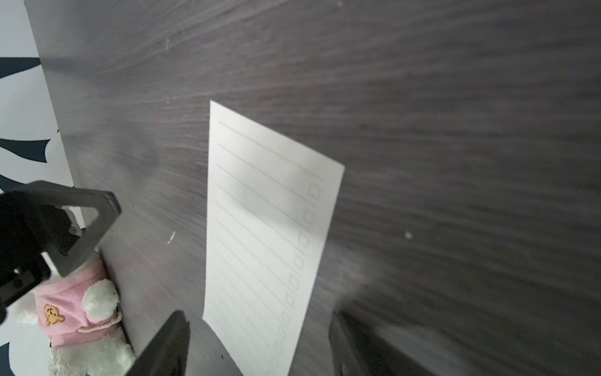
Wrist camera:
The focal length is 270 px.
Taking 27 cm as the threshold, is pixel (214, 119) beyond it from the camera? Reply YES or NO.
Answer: NO
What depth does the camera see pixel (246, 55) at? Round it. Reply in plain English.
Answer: The picture puts pixel (246, 55) at a depth of 10 cm.
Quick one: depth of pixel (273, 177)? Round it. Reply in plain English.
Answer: Seen from the camera, pixel (273, 177) lies at a depth of 11 cm.
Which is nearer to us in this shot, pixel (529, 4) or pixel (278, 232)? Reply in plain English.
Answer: Comparing pixel (529, 4) with pixel (278, 232), the nearer to the camera is pixel (529, 4).
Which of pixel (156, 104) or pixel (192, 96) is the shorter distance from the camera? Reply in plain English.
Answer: Comparing pixel (156, 104) with pixel (192, 96), the nearer to the camera is pixel (192, 96).
